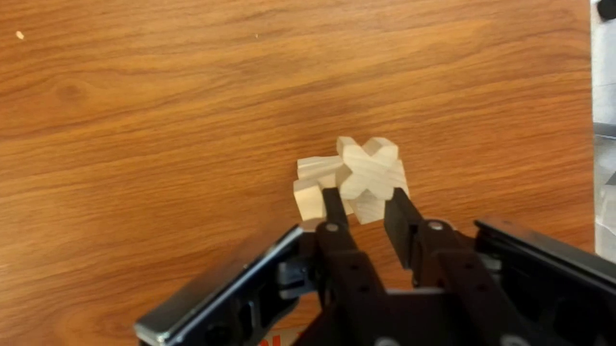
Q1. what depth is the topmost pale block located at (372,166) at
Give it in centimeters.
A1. I'd estimate 17.1 centimeters.

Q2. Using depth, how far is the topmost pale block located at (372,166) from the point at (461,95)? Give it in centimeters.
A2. Best guess: 15.2 centimeters.

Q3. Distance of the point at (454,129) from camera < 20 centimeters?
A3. no

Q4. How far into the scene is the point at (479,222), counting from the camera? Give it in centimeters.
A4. Close to 12.4 centimeters.

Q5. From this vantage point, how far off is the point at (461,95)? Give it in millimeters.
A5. 279 millimeters from the camera.

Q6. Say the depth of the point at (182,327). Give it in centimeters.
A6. I'd estimate 8.1 centimeters.

